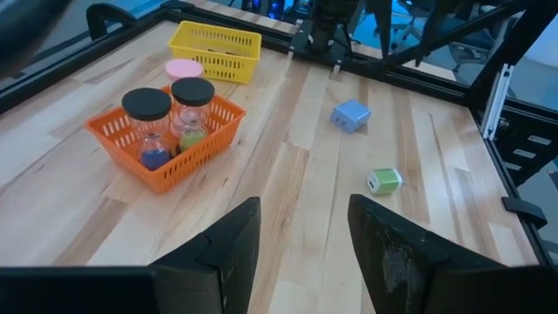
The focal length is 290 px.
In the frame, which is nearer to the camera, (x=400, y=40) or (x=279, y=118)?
(x=279, y=118)

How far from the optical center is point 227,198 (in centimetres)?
34.2

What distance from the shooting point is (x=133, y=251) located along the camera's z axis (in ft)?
0.911

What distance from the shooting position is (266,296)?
270mm

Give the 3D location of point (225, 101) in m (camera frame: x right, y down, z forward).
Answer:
(-0.071, -0.074, 0.382)

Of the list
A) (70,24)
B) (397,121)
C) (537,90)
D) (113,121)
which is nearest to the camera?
(113,121)

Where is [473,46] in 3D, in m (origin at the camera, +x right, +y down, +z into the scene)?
(1.536, -0.878, 2.224)

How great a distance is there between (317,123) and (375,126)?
0.364 ft

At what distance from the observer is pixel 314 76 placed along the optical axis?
596mm

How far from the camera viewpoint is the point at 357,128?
0.491 meters

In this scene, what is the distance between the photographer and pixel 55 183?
1.035 ft

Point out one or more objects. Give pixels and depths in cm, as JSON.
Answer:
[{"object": "little green plug", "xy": [385, 179], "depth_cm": 37.4}, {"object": "small blue block", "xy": [350, 114], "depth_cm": 47.0}]

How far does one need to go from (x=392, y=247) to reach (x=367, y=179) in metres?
0.341

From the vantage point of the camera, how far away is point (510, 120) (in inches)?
24.17

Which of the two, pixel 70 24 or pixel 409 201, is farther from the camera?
pixel 70 24

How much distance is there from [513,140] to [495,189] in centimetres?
28.7

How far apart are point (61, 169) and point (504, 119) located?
2.650 ft

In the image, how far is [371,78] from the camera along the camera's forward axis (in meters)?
0.639
